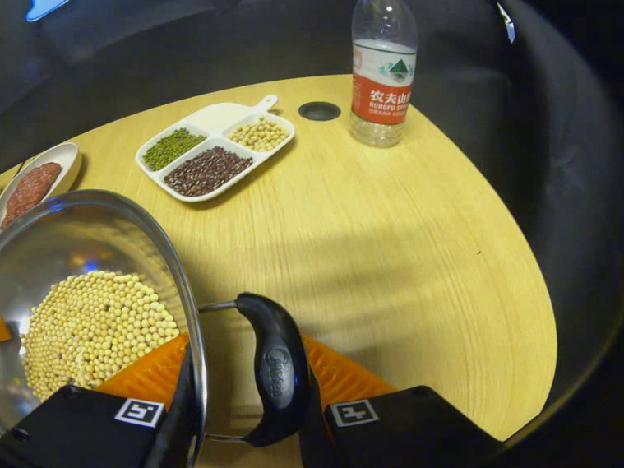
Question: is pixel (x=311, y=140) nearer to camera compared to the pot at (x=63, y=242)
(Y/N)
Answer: N

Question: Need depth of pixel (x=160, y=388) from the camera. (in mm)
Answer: 71

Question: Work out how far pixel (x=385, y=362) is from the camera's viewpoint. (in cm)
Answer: 14.8

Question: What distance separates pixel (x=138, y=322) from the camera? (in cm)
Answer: 15.0

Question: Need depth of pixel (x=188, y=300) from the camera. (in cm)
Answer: 10.1

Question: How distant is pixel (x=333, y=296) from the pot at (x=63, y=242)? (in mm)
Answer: 230

